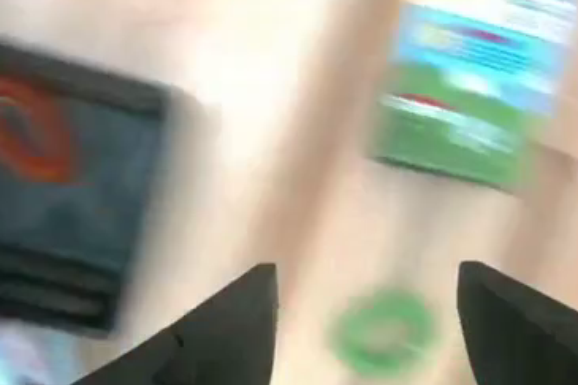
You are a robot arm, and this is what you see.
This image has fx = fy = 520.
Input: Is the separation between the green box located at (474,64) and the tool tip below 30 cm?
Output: yes
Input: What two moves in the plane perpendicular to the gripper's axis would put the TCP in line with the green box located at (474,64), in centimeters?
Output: Go 6.0 cm right and 3.0 cm up.
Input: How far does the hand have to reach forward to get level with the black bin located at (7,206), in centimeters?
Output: 14.1 cm ahead.
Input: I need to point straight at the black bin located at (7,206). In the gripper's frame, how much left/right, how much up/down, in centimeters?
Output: You'd move 17.1 cm left and 3.8 cm down.
